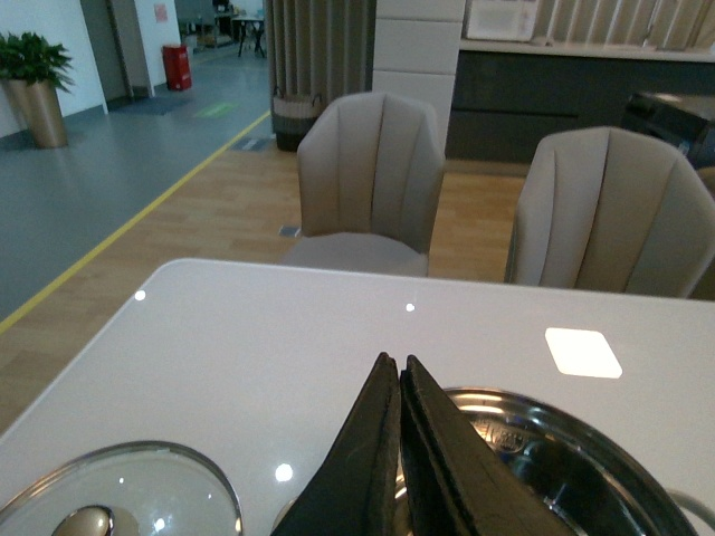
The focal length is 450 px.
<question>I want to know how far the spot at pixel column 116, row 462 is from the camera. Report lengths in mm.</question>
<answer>around 458 mm</answer>
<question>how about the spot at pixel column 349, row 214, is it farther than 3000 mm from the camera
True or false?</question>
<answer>false</answer>
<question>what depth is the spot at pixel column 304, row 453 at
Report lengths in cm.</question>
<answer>around 48.0 cm</answer>
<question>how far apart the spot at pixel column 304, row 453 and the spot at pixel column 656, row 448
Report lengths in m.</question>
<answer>around 0.393 m</answer>
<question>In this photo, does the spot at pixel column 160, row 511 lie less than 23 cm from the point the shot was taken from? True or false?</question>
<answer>false</answer>
